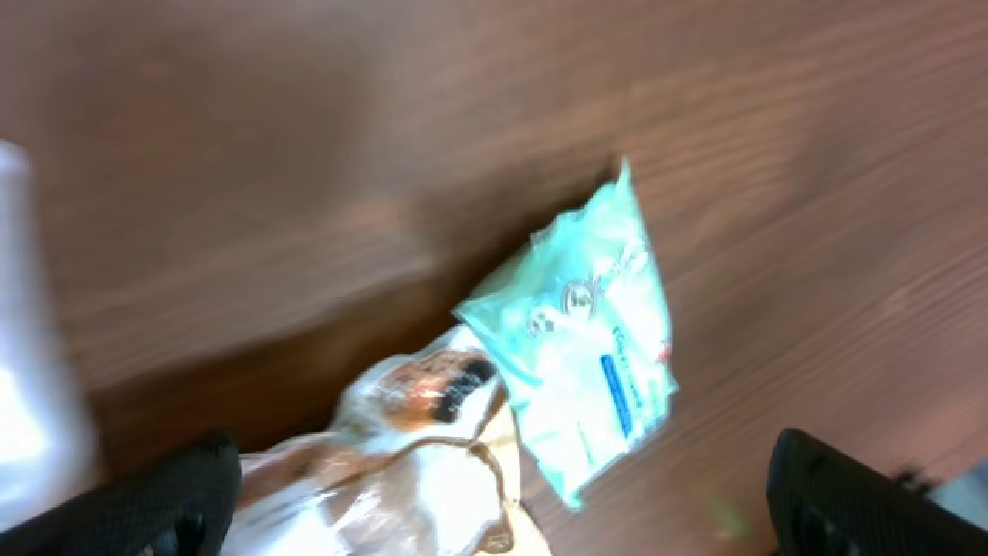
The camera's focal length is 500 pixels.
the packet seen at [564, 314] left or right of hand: Right.
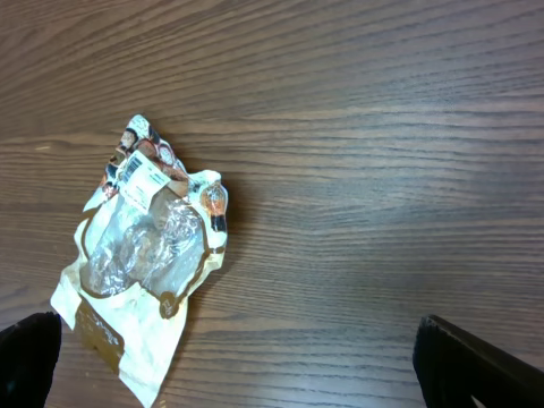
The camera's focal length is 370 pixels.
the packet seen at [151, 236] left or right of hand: Left.
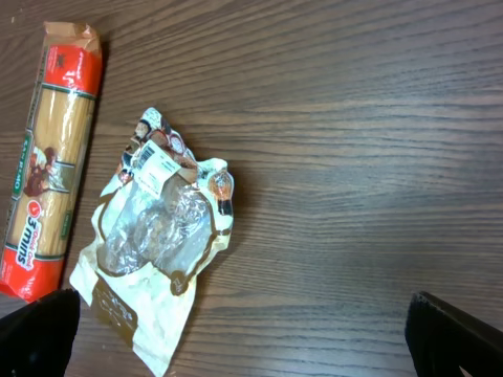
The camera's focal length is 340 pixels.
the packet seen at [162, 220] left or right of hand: Left.
